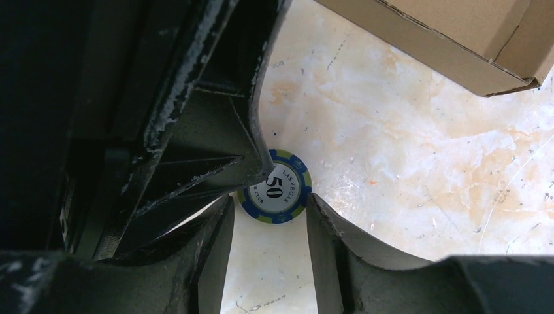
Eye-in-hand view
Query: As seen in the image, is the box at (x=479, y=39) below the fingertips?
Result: no
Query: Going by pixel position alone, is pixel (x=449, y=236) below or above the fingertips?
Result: below
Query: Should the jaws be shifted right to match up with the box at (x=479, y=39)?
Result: yes
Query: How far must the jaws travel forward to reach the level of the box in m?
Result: approx. 0.064 m
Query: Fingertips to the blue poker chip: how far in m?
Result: approx. 0.003 m
